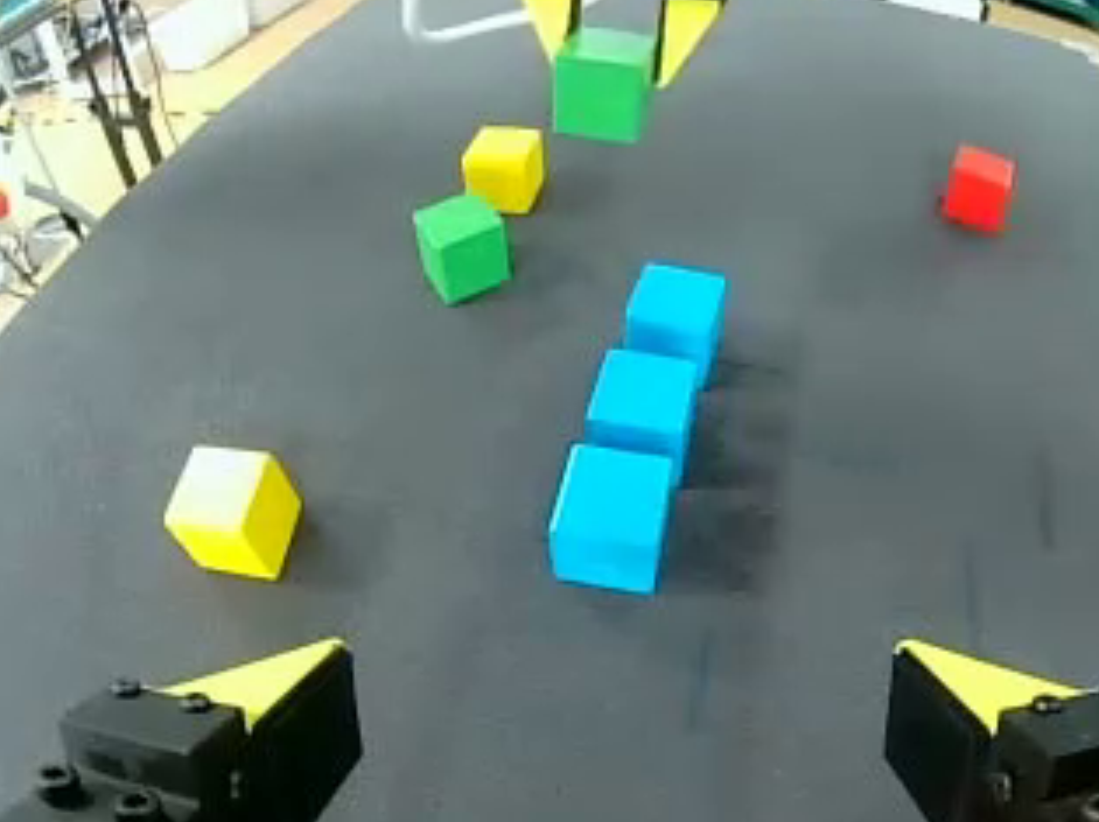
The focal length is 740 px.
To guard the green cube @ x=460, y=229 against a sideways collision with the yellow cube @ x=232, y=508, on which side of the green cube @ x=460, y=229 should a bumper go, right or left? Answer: left
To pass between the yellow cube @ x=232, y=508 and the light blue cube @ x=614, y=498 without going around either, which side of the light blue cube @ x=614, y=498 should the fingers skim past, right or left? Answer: left
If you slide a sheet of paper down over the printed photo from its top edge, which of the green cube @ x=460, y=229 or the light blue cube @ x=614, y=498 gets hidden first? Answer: the green cube
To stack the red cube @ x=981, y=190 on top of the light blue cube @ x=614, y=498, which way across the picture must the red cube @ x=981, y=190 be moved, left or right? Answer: left
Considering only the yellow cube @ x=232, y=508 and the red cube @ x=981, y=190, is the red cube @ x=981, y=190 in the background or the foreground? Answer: the background
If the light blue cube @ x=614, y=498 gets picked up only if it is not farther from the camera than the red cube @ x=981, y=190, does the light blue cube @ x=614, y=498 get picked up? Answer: yes
